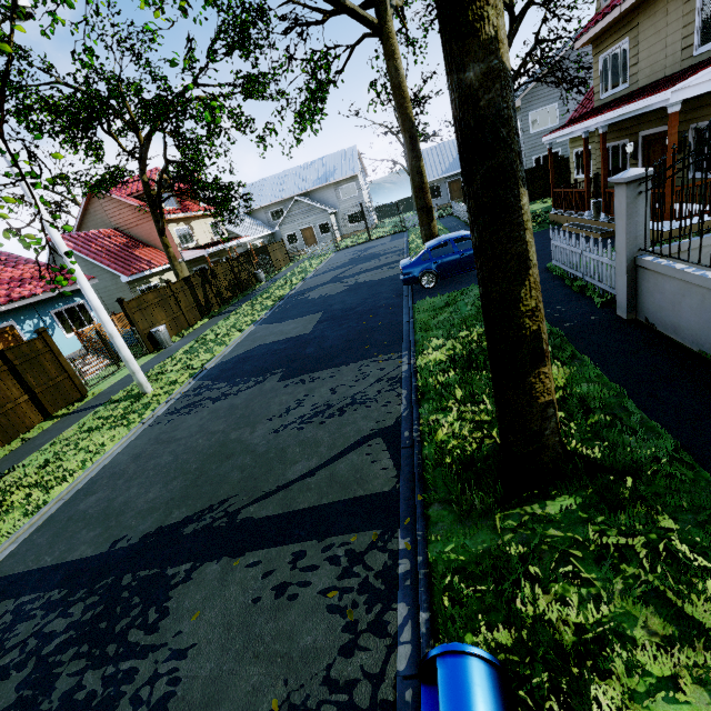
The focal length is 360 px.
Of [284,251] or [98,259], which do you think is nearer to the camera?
[98,259]

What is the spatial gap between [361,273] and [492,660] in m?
18.8

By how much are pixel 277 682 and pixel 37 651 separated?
10.1 feet

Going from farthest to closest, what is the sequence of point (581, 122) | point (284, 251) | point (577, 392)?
point (284, 251), point (581, 122), point (577, 392)

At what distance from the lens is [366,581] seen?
3613 mm

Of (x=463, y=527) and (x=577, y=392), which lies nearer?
(x=463, y=527)

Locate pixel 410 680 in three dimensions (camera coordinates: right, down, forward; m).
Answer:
(0.43, 2.55, 2.79)

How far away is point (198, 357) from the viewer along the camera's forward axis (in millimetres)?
13070

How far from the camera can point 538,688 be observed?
250cm

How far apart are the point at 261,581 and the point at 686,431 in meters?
5.00

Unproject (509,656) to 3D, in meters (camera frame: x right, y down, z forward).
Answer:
(1.18, 2.30, 2.72)

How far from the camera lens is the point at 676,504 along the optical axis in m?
3.29

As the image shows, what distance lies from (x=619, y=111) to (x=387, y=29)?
435 inches

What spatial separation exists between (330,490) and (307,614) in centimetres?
161

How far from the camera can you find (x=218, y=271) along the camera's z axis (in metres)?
22.6

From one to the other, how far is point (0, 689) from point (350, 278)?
17.6 m

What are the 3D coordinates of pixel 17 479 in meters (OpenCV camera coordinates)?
(-7.57, 2.77, 7.95)

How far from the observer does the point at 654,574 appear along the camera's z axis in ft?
9.37

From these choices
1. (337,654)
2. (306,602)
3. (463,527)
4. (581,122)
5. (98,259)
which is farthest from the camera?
(98,259)

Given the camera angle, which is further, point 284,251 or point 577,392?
point 284,251

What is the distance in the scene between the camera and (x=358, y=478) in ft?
16.4

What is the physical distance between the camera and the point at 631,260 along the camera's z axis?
241 inches

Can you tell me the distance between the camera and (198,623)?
372cm
